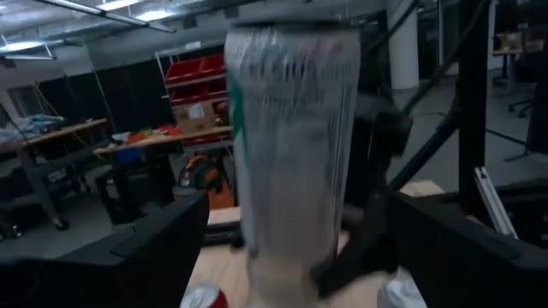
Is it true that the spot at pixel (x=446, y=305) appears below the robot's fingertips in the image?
Yes.
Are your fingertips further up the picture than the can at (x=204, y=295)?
Yes.
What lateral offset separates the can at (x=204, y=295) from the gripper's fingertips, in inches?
4.0 in to the left.
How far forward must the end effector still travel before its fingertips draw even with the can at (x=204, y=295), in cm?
17.0 cm.
